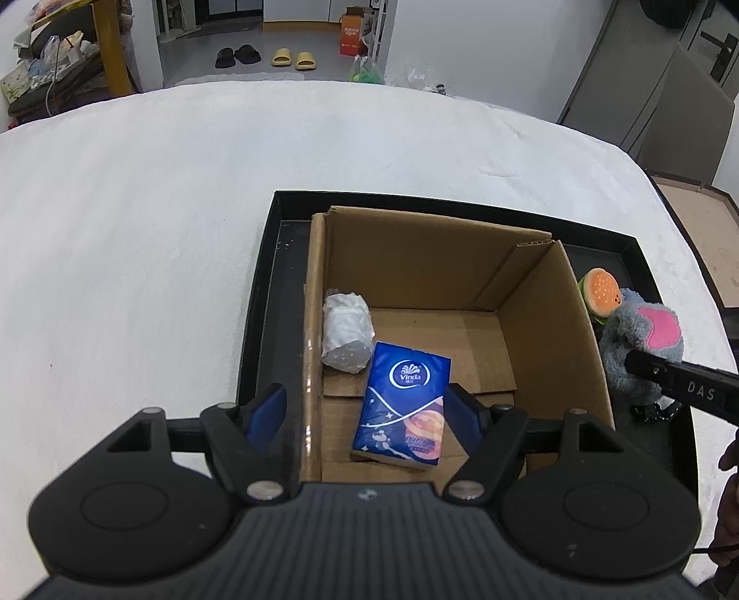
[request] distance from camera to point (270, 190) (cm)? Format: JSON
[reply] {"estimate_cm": 34.1}
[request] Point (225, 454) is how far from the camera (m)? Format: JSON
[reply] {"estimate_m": 0.072}
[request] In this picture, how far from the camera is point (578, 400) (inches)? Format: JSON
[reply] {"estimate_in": 6.9}
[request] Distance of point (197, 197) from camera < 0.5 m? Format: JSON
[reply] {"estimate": true}
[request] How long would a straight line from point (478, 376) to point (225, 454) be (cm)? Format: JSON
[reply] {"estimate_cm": 20.8}
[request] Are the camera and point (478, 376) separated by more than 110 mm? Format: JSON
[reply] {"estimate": true}
